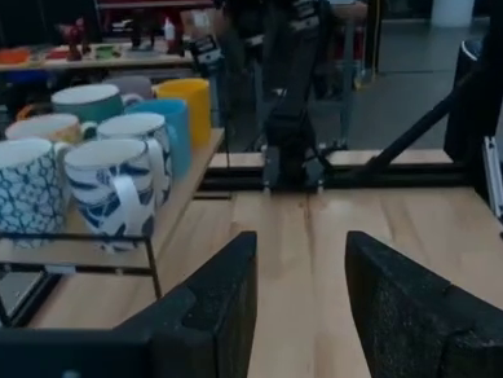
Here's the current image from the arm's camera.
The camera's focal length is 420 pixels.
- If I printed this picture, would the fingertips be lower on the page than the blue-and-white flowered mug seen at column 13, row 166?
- Yes.
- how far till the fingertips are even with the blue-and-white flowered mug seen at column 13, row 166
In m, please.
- Roughly 0.297 metres.
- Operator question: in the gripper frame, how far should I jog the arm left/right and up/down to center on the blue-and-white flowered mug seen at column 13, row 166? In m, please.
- 0.268 metres to the left, then 0.072 metres down.
